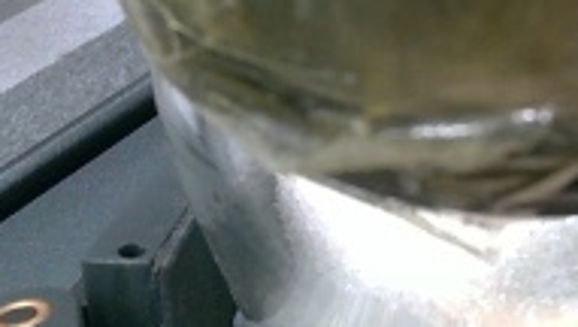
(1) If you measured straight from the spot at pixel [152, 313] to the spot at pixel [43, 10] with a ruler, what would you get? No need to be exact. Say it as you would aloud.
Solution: One thousand seven hundred fifty-three millimetres.
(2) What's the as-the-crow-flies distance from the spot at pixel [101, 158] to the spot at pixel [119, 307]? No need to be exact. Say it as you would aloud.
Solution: One hundred seventy-five millimetres.
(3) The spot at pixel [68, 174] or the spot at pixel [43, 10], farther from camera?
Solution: The spot at pixel [43, 10].
